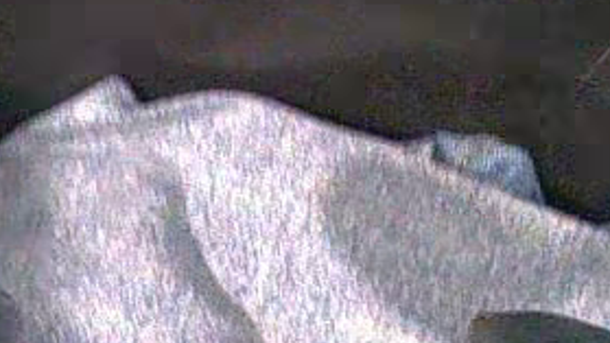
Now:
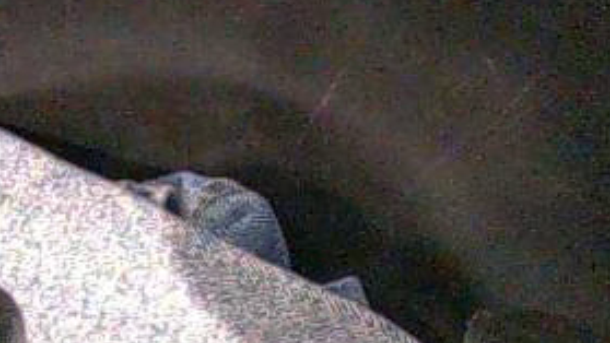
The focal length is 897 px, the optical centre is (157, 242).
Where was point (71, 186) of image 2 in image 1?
[337, 146]
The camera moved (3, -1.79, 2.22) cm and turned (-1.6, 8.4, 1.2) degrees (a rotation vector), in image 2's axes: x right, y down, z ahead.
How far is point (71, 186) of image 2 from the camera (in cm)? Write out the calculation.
Match in image 1: (337, 146)
Lens distortion: small
With the camera's turn undone = (337, 146) rotated by (1.6, -8.4, -1.2) degrees = (201, 120)
Disparity in x = 201 - 71 = 130 px
Pixels from centre = 201 - 157 = 44 px
Depth = (focal length * move right - pixels from centre * move ahead) / disparity = (897 * 3 - 44 * 2.22) / 130 = (2691 - 97.68) / 130 = 2593.32 / 130 = 19.9 cm
